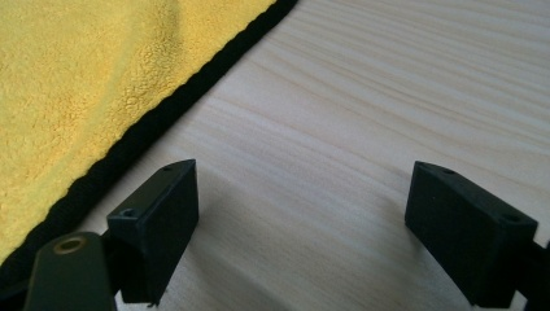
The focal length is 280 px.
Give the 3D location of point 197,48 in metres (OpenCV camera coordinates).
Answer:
(-0.040, -0.056, 0.147)

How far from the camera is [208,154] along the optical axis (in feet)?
0.384

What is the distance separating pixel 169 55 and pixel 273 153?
0.078 m

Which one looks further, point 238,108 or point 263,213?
point 238,108

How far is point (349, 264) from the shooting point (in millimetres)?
96

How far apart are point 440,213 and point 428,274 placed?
0.035 meters

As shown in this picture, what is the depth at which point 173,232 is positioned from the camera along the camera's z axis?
2.87 inches

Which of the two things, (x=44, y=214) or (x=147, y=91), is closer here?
(x=44, y=214)

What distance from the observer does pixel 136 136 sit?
12.1 cm

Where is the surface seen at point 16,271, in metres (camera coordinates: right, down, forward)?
(-0.073, 0.033, 0.079)

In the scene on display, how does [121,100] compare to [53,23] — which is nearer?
[121,100]

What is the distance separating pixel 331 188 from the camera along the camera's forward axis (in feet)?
0.360

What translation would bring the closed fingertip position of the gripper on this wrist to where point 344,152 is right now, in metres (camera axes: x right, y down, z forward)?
(0.020, -0.008, 0.005)

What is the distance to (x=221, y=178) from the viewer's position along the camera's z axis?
112 mm

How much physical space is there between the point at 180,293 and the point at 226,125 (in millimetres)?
68

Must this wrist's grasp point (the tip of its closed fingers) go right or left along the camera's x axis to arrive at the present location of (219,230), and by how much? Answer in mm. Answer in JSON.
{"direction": "left", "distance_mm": 29}

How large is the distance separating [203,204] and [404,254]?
0.245 feet

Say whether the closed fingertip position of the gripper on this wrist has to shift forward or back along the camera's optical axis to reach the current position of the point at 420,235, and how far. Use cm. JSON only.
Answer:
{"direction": "back", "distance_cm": 2.4}

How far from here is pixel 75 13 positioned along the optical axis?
0.519 ft

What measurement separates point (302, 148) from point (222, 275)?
0.058 meters

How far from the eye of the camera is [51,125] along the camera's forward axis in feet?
0.401

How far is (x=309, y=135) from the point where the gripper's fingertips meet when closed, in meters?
0.019

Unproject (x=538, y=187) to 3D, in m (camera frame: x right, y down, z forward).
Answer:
(0.103, 0.013, 0.110)

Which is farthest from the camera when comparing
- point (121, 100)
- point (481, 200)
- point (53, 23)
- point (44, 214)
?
point (53, 23)

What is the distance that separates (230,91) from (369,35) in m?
0.083

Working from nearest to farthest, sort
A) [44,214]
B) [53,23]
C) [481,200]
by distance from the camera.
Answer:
[481,200], [44,214], [53,23]

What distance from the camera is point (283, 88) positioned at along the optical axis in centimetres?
13.5
